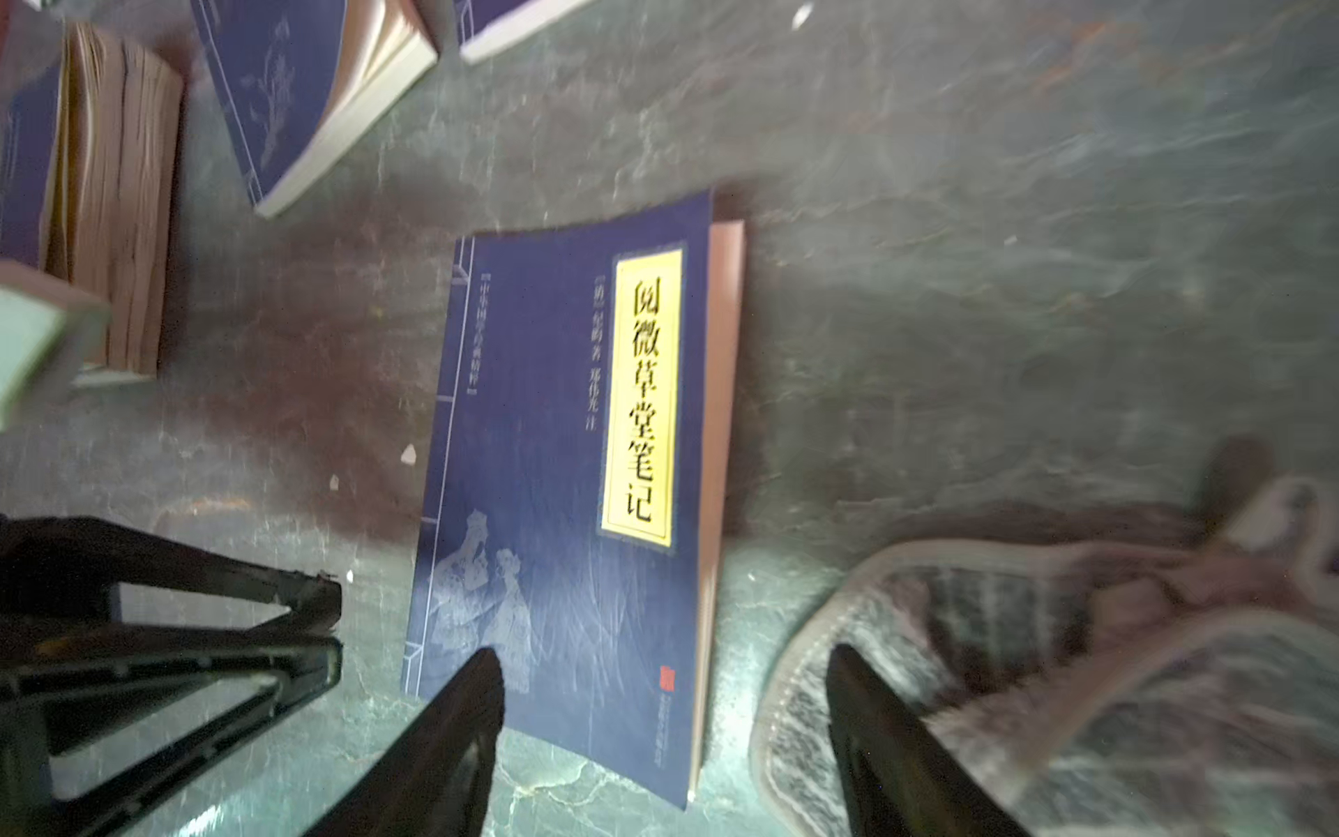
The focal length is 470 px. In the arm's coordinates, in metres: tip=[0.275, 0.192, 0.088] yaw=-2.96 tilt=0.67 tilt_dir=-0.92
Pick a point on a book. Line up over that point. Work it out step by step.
Book: at (574, 498)
Spot straight below the gripper: (738, 590)
Offset right in the image ≈ -0.060 m
Offset up in the image ≈ 0.030 m
Image right, in the arm's axes = (cos(yaw), sin(yaw)) = (cos(-2.96), sin(-2.96)) = (-0.984, -0.181)
Image up, in the arm's axes = (-sin(yaw), cos(yaw)) = (0.181, -0.984)
Move = offset right × image right + offset up × image up = -0.060 × (-0.984, -0.181) + 0.030 × (0.181, -0.984) = (0.064, -0.019) m
New position = tip + move = (0.275, 0.192) + (0.064, -0.019) = (0.339, 0.173) m
Distance to move = √(0.064² + (-0.019)²) = 0.067 m
Lined up before moving (within 0.02 m)? 0.067 ≥ 0.02, so no
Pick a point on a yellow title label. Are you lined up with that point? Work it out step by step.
Yellow title label: at (648, 277)
Spot straight below the gripper: (738, 590)
Offset right in the image ≈ -0.027 m
Offset up in the image ≈ 0.105 m
Image right, in the arm's axes = (cos(yaw), sin(yaw)) = (cos(-2.96), sin(-2.96)) = (-0.984, -0.181)
Image up, in the arm's axes = (-sin(yaw), cos(yaw)) = (0.181, -0.984)
Move = offset right × image right + offset up × image up = -0.027 × (-0.984, -0.181) + 0.105 × (0.181, -0.984) = (0.046, -0.098) m
New position = tip + move = (0.275, 0.192) + (0.046, -0.098) = (0.321, 0.094) m
Distance to move = √(0.046² + (-0.098)²) = 0.108 m
Lined up (within 0.02 m)? 0.108 ≥ 0.02, so no
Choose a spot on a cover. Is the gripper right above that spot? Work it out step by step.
Cover: at (272, 44)
Spot straight below the gripper: (738, 590)
Offset right in the image ≈ -0.255 m
Offset up in the image ≈ 0.258 m
Image right, in the arm's axes = (cos(yaw), sin(yaw)) = (cos(-2.96), sin(-2.96)) = (-0.984, -0.181)
Image up, in the arm's axes = (-sin(yaw), cos(yaw)) = (0.181, -0.984)
Move = offset right × image right + offset up × image up = -0.255 × (-0.984, -0.181) + 0.258 × (0.181, -0.984) = (0.298, -0.208) m
New position = tip + move = (0.275, 0.192) + (0.298, -0.208) = (0.573, -0.016) m
Distance to move = √(0.298² + (-0.208)²) = 0.363 m
Lined up (within 0.02 m)? 0.363 ≥ 0.02, so no
